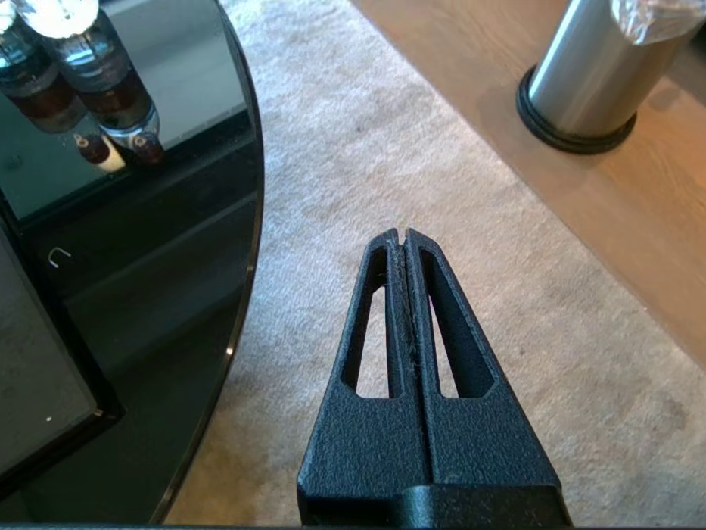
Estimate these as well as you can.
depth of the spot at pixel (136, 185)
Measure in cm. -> 36.1
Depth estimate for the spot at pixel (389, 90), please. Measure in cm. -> 97.5
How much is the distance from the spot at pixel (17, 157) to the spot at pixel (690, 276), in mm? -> 944
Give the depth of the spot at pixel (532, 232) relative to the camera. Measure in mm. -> 848
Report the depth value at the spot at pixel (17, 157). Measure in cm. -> 37.4
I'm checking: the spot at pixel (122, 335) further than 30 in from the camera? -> no
